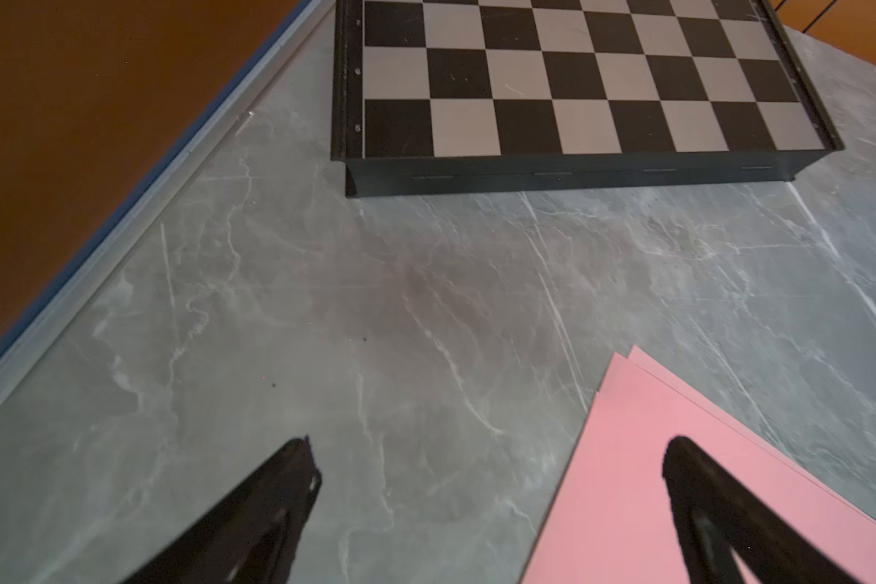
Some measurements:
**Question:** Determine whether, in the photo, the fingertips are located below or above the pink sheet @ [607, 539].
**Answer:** above

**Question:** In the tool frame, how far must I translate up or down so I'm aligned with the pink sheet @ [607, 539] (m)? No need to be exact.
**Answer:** 0.11 down

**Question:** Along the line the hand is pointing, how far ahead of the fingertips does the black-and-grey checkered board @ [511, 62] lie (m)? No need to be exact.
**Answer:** 0.18

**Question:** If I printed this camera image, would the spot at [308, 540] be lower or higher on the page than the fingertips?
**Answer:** lower

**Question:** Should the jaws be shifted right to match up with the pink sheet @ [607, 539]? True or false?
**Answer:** true

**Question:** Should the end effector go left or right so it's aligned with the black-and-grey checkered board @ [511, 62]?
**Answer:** right

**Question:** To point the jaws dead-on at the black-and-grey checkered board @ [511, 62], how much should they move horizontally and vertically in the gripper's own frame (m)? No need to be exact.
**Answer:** 0.01 to the right, 0.08 up

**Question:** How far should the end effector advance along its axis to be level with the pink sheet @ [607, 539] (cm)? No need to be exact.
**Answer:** 4

